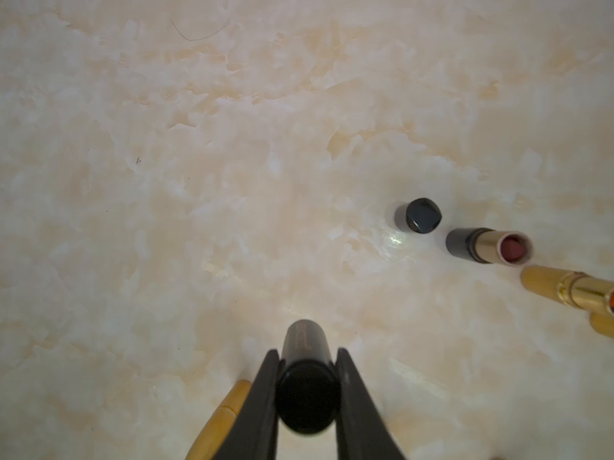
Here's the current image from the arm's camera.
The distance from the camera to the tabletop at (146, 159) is 23.2 centimeters.
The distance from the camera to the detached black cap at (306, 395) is 7.6 centimeters.
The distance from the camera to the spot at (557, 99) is 18.0 centimeters.
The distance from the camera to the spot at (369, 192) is 20.0 centimeters.
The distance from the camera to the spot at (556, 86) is 18.1 centimeters.
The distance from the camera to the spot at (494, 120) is 18.7 centimeters.
